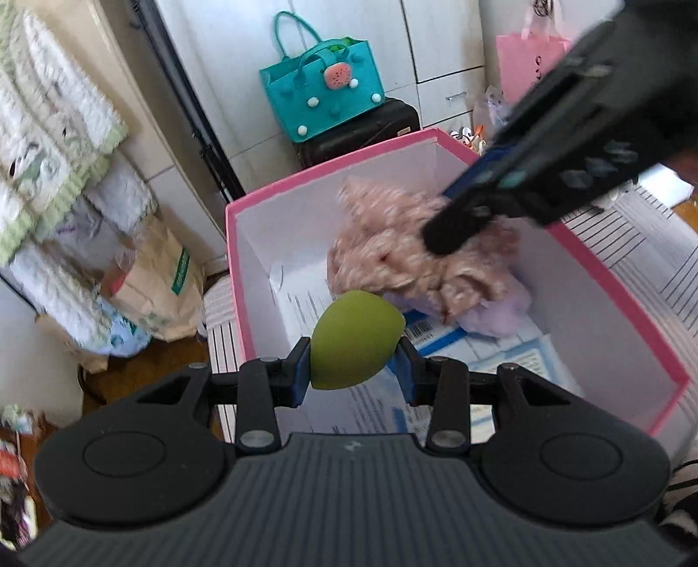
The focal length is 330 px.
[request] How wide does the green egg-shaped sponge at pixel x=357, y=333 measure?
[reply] That'd be about 3.6 centimetres.
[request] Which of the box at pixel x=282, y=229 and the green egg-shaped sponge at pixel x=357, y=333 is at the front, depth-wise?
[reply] The closer one is the green egg-shaped sponge.
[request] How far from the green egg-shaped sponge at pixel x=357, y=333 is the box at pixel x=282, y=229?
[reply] Around 17.9 centimetres.
